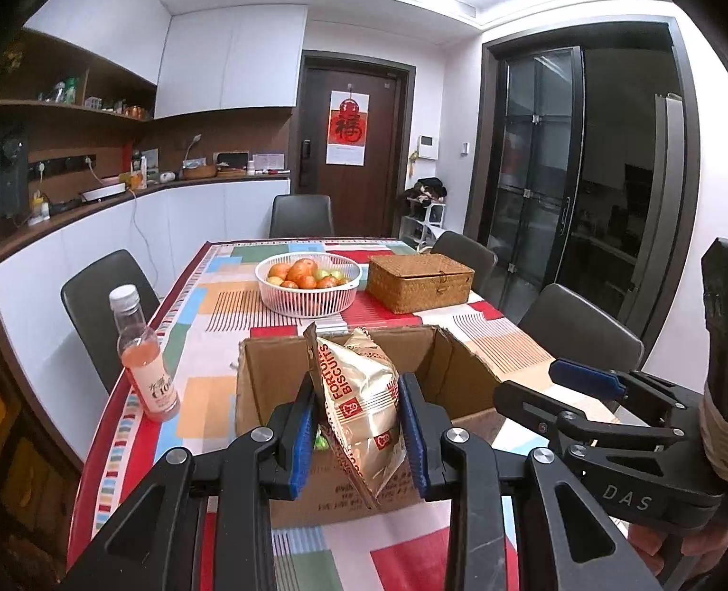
Question: How far away from the viewer does point [274, 263] sit?
A. 0.75m B. 0.35m C. 0.24m D. 0.52m
Answer: A.

Question: So how far away from us is point [429, 128] in this picture?
A. 2.21m B. 1.09m C. 1.55m
Answer: A.

Question: If I drew a straight line from point [225, 202] to point [550, 173], how long would it be?
A. 2.07m B. 6.82m C. 12.38m D. 3.75m
Answer: A.

Question: depth of point [225, 202]
A. 1.77m B. 0.95m
Answer: A.

